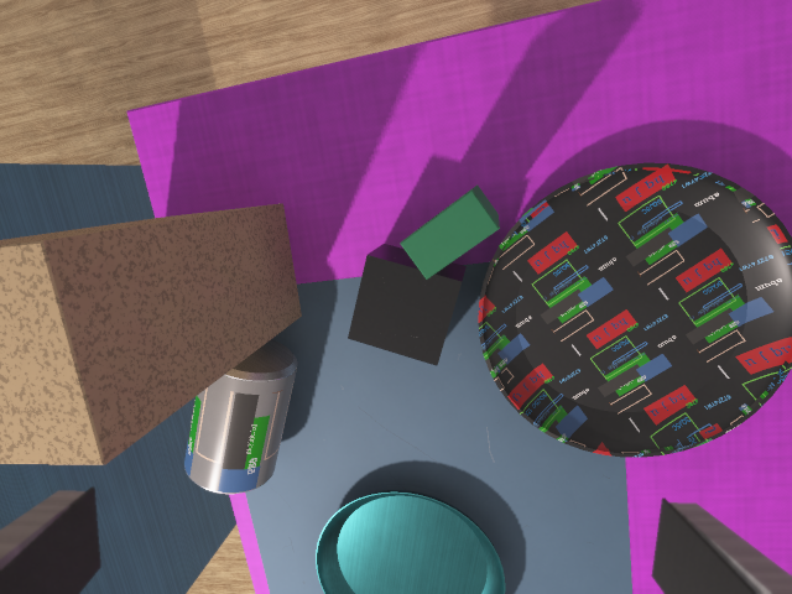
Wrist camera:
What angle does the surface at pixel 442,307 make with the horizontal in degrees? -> roughly 0°
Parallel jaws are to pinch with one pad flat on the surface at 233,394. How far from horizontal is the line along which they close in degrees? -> roughly 79°
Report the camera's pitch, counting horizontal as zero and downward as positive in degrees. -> roughly 72°
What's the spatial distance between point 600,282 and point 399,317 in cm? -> roughly 15 centimeters
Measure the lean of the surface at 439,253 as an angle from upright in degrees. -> roughly 90°
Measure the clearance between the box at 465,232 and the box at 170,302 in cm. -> roughly 11 centimeters
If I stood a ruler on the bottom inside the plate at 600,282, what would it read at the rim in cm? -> roughly 2 centimeters
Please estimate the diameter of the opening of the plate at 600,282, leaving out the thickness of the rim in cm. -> roughly 21 centimeters
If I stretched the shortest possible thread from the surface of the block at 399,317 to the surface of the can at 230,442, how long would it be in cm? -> roughly 6 centimeters
